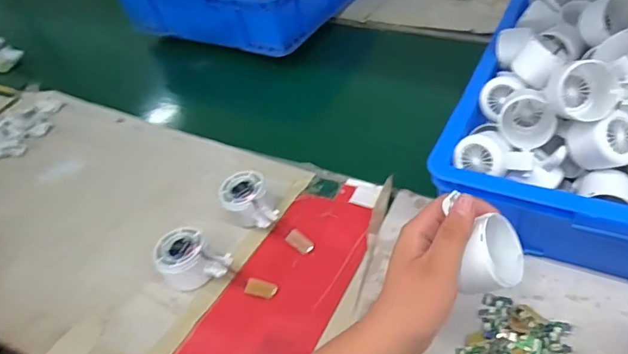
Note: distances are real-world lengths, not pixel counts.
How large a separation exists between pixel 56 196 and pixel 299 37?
48.3 centimetres

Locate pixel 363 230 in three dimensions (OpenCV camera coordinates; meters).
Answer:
(0.065, 0.066, 0.586)

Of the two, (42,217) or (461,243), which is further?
(42,217)

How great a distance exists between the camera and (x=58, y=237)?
718 millimetres

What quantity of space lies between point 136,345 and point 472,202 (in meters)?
0.421

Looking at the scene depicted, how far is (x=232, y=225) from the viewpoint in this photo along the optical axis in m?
0.618

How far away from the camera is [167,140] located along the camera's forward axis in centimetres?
80.1

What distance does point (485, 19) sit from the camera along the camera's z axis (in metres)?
0.888

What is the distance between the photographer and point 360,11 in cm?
100.9

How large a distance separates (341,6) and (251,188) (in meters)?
0.580

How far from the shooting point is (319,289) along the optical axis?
0.549 metres

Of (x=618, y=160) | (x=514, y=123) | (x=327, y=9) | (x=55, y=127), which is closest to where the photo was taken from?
(x=618, y=160)

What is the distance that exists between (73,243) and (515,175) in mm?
592

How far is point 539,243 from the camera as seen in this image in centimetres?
49.1

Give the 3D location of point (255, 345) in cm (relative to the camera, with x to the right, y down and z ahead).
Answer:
(-5.6, 17.6, 52.0)

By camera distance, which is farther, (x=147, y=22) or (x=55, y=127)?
(x=147, y=22)

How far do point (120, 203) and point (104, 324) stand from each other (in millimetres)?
212

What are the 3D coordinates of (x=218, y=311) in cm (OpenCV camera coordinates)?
(-10.1, 14.9, 55.8)

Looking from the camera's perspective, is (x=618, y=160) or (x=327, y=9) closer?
(x=618, y=160)

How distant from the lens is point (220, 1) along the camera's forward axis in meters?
0.879

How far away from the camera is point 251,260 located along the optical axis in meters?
0.595

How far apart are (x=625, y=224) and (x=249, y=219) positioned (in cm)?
43.2

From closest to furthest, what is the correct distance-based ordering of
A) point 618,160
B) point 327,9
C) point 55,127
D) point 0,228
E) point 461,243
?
1. point 461,243
2. point 618,160
3. point 0,228
4. point 55,127
5. point 327,9
